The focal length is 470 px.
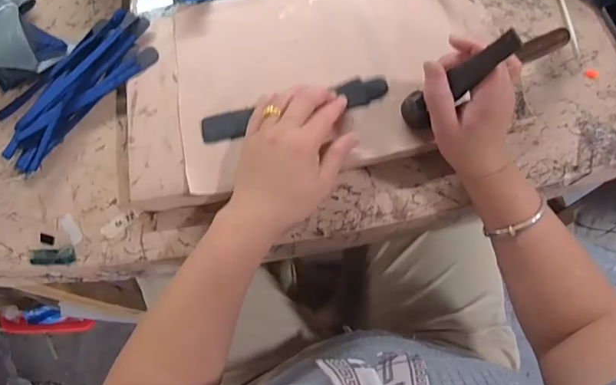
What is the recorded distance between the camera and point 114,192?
1.464 ft

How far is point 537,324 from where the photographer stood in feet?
1.217

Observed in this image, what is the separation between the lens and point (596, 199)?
2.152 feet

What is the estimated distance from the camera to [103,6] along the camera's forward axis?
517mm

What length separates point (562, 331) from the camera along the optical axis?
355 mm

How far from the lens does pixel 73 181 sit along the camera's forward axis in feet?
1.475

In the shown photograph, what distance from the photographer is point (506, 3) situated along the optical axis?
48.9 cm

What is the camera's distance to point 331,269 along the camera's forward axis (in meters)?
0.871

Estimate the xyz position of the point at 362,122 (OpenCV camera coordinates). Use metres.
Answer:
(0.051, -0.065, 0.435)

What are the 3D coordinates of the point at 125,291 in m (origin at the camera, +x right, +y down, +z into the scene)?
(-0.302, 0.177, 0.745)

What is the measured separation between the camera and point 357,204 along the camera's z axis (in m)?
0.434

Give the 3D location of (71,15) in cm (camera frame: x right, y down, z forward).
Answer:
(-30.5, -21.5, 51.8)
